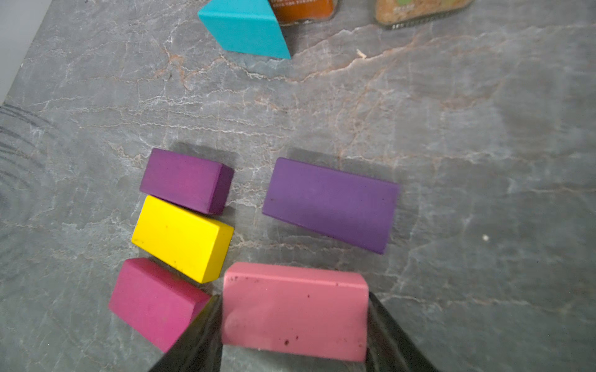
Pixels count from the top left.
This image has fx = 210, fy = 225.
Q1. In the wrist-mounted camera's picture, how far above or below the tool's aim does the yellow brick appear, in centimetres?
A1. Up: 0.9 cm

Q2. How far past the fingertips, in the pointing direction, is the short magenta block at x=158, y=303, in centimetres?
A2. 1.4 cm

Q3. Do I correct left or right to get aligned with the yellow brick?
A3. Left

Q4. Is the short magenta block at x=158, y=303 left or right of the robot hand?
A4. Left

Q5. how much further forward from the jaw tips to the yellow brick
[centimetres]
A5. 3.0 cm

